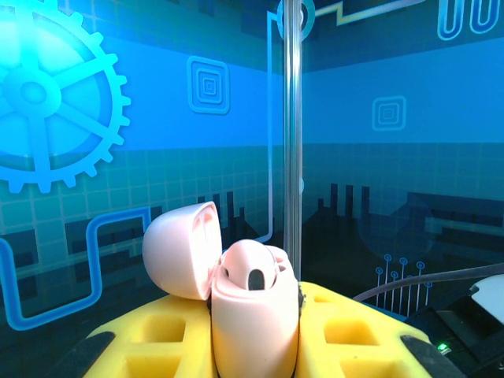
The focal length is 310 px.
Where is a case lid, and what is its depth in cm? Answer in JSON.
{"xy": [178, 249], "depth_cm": 7.3}
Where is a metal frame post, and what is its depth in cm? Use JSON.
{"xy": [293, 118], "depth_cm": 84.9}
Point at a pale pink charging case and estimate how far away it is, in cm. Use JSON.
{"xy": [253, 319], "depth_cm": 6.6}
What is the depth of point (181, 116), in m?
0.63
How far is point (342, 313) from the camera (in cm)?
7.2
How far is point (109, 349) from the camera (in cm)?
6.1
